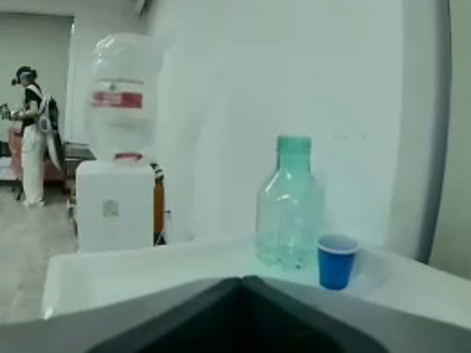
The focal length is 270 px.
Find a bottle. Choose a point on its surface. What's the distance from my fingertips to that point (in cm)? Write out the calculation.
Where the fingertips would meet: pixel (220, 267), depth: about 10.7 cm
Bottle: pixel (289, 211), depth: about 46.6 cm
Ahead = object depth - fingertip depth = 46.6 - 10.7 = 35.9 cm
Right of the fingertips: about 10.0 cm
Down from the fingertips: about 7.4 cm
Total distance = sqrt(ahead^2 + right^2 + down^2) = sqrt(35.9^2 + 10.0^2 + 7.4^2) = 38.0 cm
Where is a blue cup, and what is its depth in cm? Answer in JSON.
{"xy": [336, 249], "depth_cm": 40.4}
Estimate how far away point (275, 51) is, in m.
0.77
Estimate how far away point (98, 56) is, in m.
0.95
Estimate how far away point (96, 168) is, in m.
0.94
